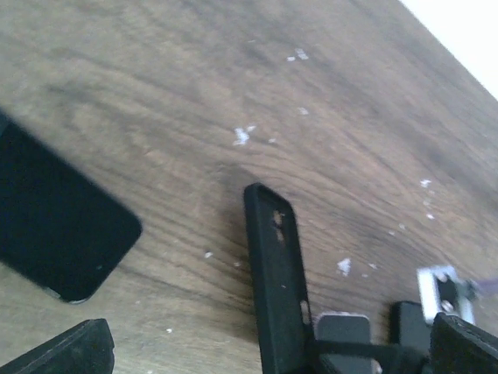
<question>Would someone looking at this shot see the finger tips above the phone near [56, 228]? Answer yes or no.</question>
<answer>No.</answer>
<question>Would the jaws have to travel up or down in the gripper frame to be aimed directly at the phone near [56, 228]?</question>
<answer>Move the gripper down.</answer>
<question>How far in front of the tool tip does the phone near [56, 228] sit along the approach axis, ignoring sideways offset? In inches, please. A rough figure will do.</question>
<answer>The phone near [56, 228]: 5 in.</answer>
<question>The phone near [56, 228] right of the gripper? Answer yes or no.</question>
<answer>No</answer>
